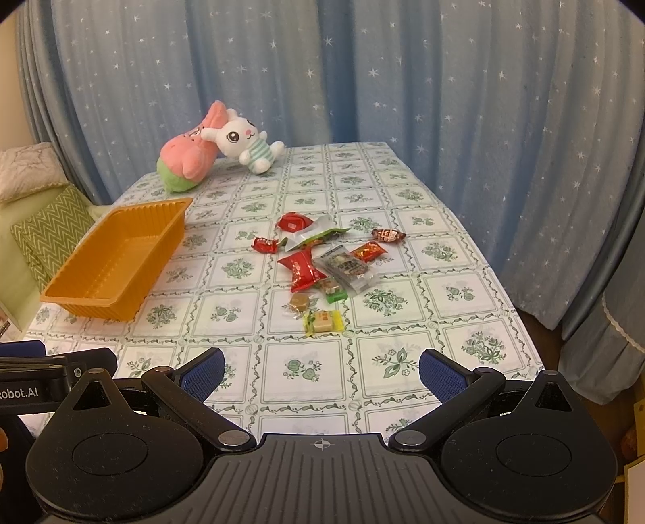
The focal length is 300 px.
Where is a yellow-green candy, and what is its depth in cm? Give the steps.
Location: (323, 321)
Endpoints: (303, 325), (343, 319)
Size in pixels = sqrt((343 - 303)**2 + (325 - 319)**2) = 40 px
True size ~ 4.5 cm
Distance from the camera = focal length * true size / size in pixels = 300 * 4.5 / 40 = 33.8 cm
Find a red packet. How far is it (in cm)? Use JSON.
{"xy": [303, 269], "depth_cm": 38.2}
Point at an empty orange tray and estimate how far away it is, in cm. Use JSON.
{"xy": [117, 262], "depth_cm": 48.1}
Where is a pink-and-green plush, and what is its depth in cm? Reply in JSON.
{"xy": [188, 159], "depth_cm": 58.5}
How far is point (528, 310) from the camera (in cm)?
117.7
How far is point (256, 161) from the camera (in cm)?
65.6
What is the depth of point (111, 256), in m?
0.491
